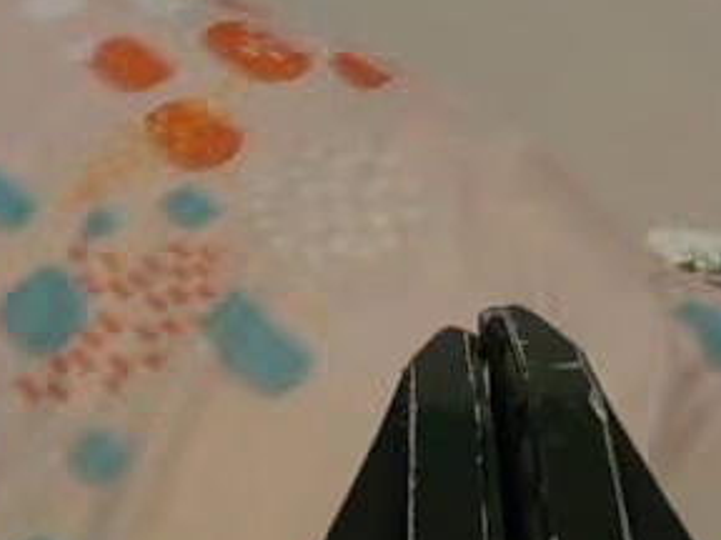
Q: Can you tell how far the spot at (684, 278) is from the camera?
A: The estimated depth of the spot at (684, 278) from the camera is 41 centimetres.
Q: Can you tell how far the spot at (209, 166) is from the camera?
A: The estimated depth of the spot at (209, 166) from the camera is 37 centimetres.
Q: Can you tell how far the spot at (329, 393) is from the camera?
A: The estimated depth of the spot at (329, 393) from the camera is 33 centimetres.
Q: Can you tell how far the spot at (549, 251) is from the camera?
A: The estimated depth of the spot at (549, 251) from the camera is 38 centimetres.
